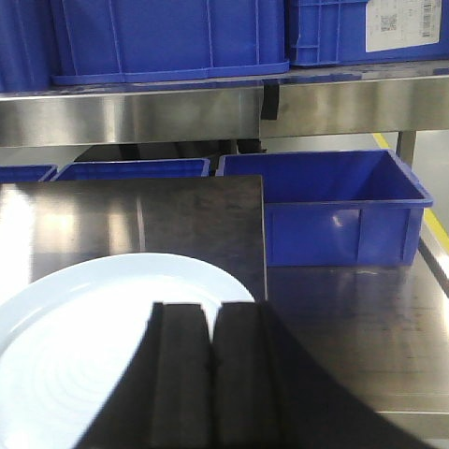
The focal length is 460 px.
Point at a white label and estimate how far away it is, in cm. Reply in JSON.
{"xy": [398, 23], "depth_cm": 65.7}
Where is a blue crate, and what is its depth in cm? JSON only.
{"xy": [321, 38], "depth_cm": 66.9}
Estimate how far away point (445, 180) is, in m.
2.028
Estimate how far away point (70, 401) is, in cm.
26.9
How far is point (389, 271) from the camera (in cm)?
107.3
